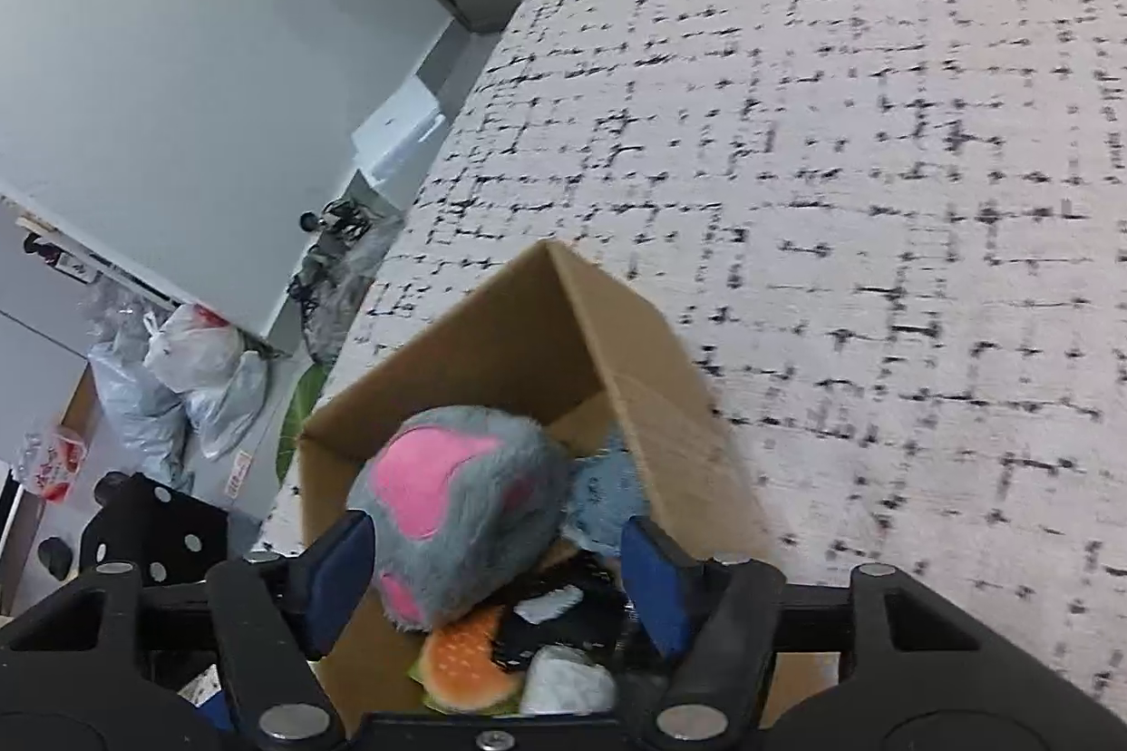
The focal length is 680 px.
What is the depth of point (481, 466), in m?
0.247
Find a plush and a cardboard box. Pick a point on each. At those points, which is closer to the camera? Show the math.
Plush: at (463, 496), depth ≈ 24.4 cm
Cardboard box: at (548, 341), depth ≈ 27.7 cm
Depths: 24.4 < 27.7
Answer: plush
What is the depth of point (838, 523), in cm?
21.7
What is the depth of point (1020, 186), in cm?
21.0
